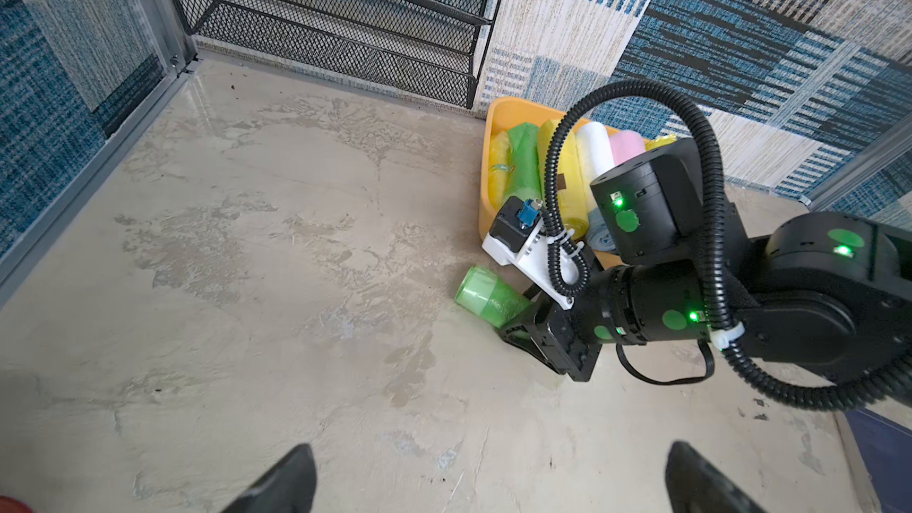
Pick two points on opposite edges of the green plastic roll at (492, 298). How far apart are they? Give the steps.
Physical span ≈ 4.1 cm
Edges: (480, 317), (503, 282)
Span in pixels = √((503 - 480)² + (317 - 282)²) = 42 px
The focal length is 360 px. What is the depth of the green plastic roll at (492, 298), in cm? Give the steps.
Depth = focal length × physical span / span in pixels = 360 × 4.1 / 42 = 35.1 cm
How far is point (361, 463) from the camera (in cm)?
28.5
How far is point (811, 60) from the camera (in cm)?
56.6
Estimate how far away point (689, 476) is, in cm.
8.5
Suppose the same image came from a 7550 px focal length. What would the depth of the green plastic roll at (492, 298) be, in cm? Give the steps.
Depth = focal length × physical span / span in pixels = 7550 × 4.1 / 42 = 737.0 cm
